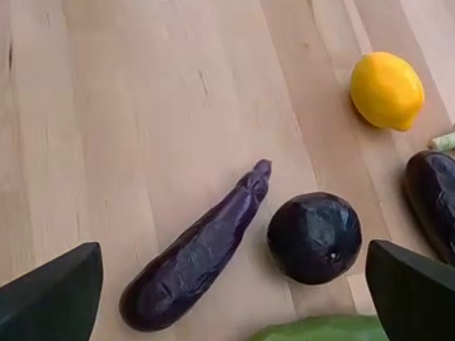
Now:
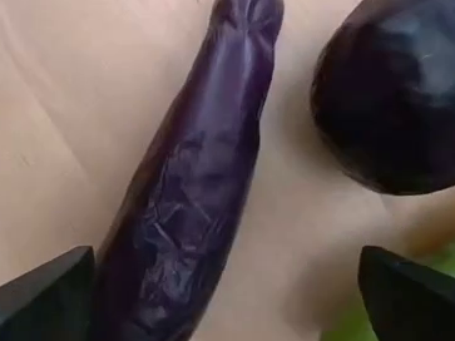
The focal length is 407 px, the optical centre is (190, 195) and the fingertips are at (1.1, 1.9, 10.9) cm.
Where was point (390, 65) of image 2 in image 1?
[299, 219]
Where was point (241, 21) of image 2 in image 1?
[249, 187]
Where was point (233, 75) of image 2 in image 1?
[239, 207]
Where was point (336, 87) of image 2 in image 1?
[278, 222]
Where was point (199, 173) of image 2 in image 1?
[213, 239]
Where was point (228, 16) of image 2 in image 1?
[245, 184]
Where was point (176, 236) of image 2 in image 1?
[194, 261]
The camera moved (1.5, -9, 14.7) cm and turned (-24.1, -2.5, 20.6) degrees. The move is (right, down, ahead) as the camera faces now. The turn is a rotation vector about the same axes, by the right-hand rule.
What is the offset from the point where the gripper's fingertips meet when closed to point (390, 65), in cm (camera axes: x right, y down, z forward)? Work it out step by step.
In image 1: (299, 219)
Lens distortion: small
Corrected for the turn = (299, 219) rotated by (24.1, 2.5, -20.6) degrees = (298, -5)
Disparity in x = 298 − 390 = -92 px
Pixels from centre = 298 − 190 = 108 px
Depth = (focal length × move right − pixels from centre × move ahead) / disparity = (407 × 1.5 − 108 × 14.7) / (-92) = (610.5 − 1587.6) / (-92) = -977.1 / (-92) = 10.6 cm
Right of the camera = (x − centre x) × depth / focal length = (390 − 190) × 10.6 / 407 = 5.2 cm
Down from the camera = (y − centre y) × depth / focal length = (65 − 195) × 10.6 / 407 = -3.4 cm
Offset = (right, down, depth) − fingertips = (5.2, -3.4, 10.6) − (1.1, 1.9, 10.9) = (4.1, -5.3, -0.3) cm
If I closed now, would that point be between the fingertips? no
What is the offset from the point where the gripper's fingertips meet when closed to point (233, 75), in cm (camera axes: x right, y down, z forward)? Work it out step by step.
In image 1: (239, 207)
Lens distortion: small
Corrected for the turn = (239, 207) rotated by (24.1, 2.5, -20.6) degrees = (231, 6)
Disparity in y = 6 − 75 = -69 px
Pixels from centre = 6 − 195 = -189 px
Depth = (focal length × move down − pixels from centre × move ahead) / disparity = (407 × (-9) − (-189) × 14.7) / (-69) = (-3663 − (-2778.3)) / (-69) = -884.7 / (-69) = 12.8 cm
Right of the camera = (x − centre x) × depth / focal length = (233 − 190) × 12.8 / 407 = 1.4 cm
Down from the camera = (y − centre y) × depth / focal length = (75 − 195) × 12.8 / 407 = -3.8 cm
Offset = (right, down, depth) − fingertips = (1.4, -3.8, 12.8) − (1.1, 1.9, 10.9) = (0.3, -5.7, 1.9) cm
If I closed now, would that point be between the fingertips? no
